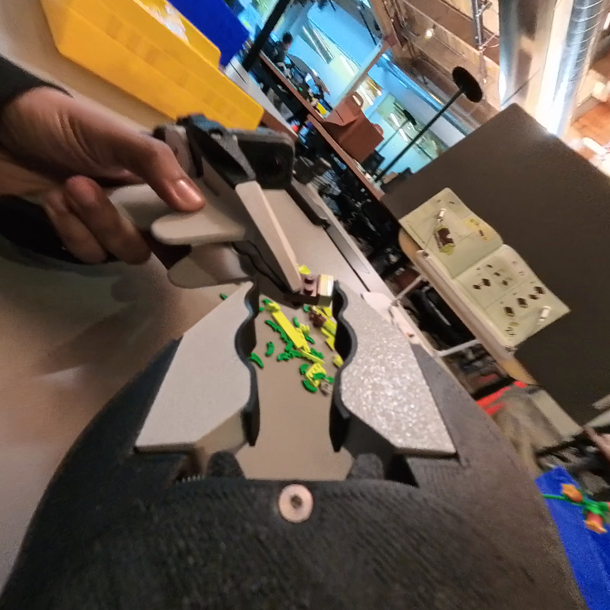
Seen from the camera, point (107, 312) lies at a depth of 18.4 cm.
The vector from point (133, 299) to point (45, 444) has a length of 10.4 cm.
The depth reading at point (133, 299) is 20.4 cm.
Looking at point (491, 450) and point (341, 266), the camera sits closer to point (491, 450).
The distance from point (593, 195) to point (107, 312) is 66.9 cm.
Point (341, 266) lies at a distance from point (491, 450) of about 56.3 cm.
